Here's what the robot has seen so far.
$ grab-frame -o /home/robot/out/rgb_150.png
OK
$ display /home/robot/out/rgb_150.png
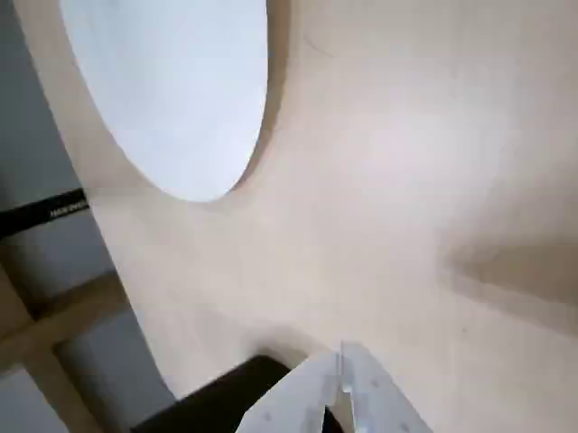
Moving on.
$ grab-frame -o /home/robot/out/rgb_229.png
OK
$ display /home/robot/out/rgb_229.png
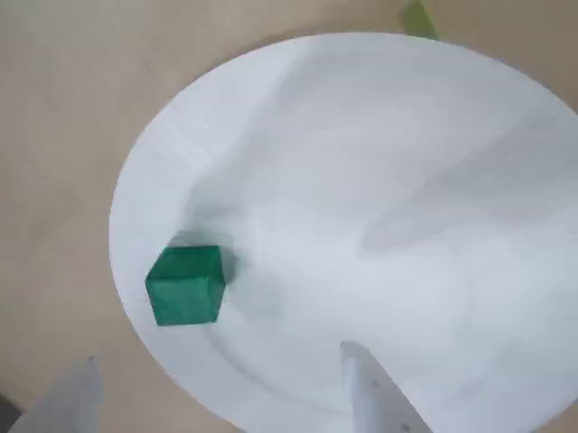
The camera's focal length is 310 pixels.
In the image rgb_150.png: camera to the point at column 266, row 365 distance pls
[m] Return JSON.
{"value_m": 0.200}
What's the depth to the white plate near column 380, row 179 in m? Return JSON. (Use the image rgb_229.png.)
{"value_m": 0.089}
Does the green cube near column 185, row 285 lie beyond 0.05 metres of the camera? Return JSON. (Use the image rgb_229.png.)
{"value": true}
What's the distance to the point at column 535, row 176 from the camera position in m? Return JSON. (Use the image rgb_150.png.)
{"value_m": 0.087}
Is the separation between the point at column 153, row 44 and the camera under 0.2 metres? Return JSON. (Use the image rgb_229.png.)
{"value": true}
